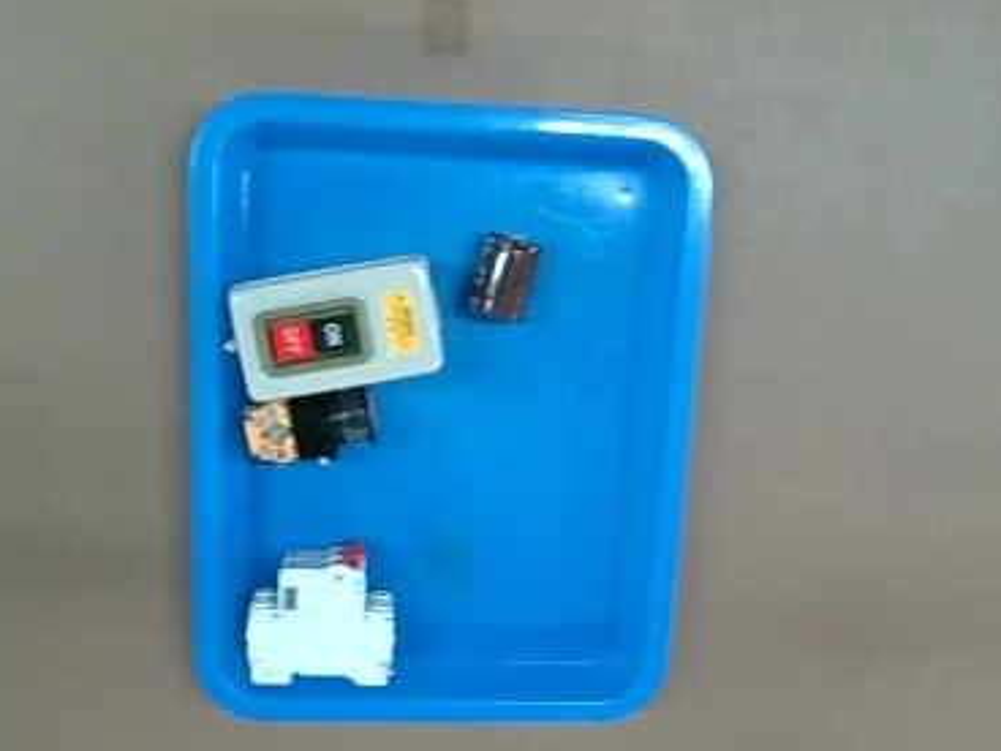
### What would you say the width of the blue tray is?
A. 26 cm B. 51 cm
A

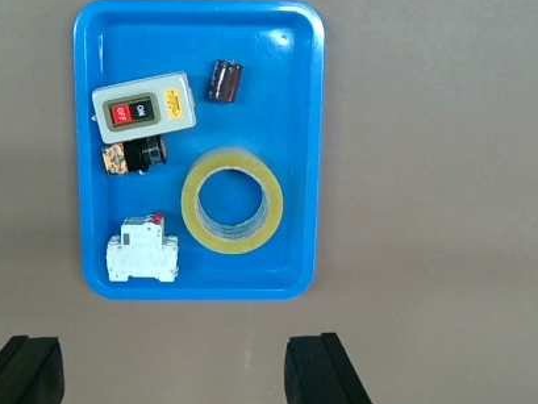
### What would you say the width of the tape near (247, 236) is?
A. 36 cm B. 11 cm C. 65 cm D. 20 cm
B

